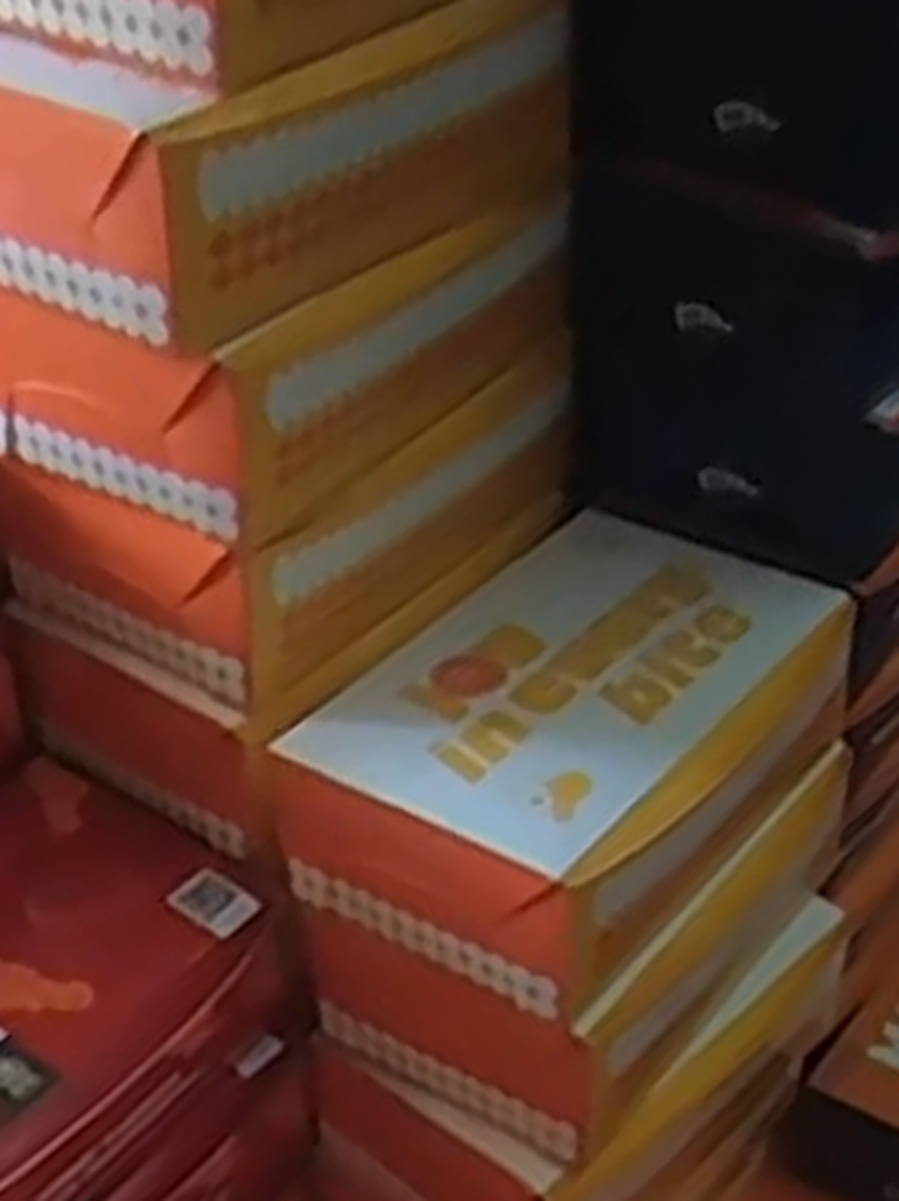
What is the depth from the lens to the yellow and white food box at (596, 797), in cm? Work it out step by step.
Edges: (732, 555), (379, 937)
Physical span across the line of sight ≈ 16.9 cm
Span in the image = √((732 − 379)² + (937 − 555)²) = 520 px
Focal length ≈ 1820 px
Depth = focal length × physical span ÷ span in the image = 1820 × 16.9 ÷ 520 = 59.1 cm
